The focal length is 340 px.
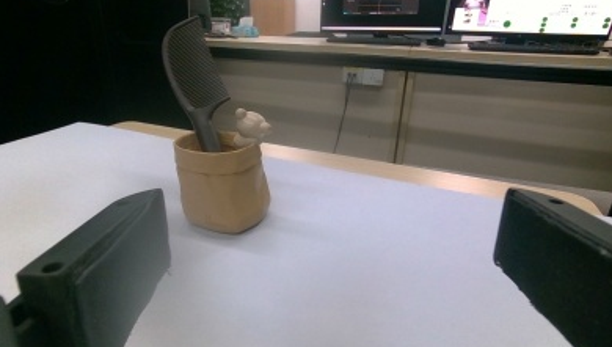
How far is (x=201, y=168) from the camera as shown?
28.4cm

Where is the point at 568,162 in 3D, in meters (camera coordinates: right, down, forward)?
(1.004, -0.042, 1.309)

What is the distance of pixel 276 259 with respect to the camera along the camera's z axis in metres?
0.277

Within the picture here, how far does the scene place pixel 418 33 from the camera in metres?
1.649

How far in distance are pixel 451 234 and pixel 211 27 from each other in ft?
6.685

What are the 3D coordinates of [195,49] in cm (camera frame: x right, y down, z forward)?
(-11.1, -12.5, 34.1)

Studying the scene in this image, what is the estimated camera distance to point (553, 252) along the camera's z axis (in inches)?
2.88

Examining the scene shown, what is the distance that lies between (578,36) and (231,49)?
4.604 feet

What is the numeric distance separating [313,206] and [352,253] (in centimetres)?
8.5

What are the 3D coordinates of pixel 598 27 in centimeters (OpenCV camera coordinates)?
(115.7, -57.7, 136.6)

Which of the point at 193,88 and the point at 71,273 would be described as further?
the point at 193,88

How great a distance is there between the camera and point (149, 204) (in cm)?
7.8

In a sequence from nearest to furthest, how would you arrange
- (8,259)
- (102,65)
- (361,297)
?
(361,297)
(8,259)
(102,65)

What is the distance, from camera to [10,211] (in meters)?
0.335

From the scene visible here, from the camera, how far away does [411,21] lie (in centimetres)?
163.6

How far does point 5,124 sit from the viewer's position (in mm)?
1166

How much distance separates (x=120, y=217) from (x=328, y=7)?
75.24 inches

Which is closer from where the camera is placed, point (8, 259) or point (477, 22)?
point (8, 259)

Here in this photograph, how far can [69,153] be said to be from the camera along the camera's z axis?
1.576 ft

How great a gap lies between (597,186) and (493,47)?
25.93 inches

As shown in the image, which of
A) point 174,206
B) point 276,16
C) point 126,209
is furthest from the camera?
point 276,16

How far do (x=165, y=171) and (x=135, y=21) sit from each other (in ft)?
3.918

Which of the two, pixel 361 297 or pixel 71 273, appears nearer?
pixel 71 273
